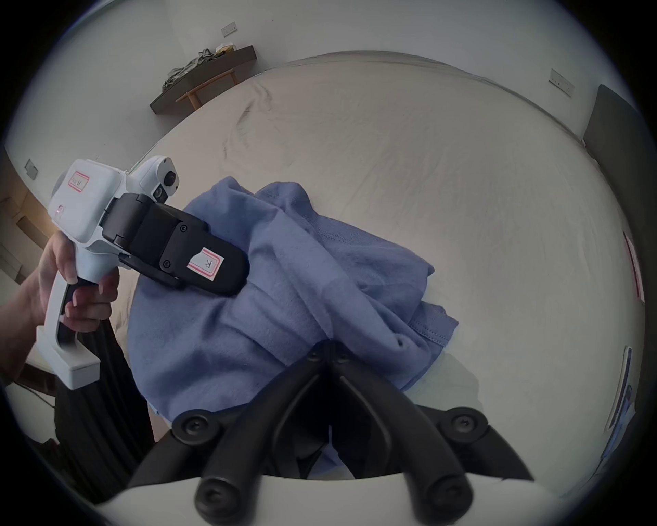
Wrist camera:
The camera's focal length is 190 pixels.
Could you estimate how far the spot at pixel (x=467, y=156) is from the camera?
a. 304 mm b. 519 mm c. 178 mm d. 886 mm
c
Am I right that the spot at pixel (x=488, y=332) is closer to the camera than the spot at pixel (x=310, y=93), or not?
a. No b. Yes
b
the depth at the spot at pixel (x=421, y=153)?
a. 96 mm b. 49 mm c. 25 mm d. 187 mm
d
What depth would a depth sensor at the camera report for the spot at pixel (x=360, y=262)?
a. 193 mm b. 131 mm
b
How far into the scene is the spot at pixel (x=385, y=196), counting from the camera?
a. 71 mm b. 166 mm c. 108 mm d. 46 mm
b
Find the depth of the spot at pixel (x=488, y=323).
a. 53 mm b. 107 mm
b
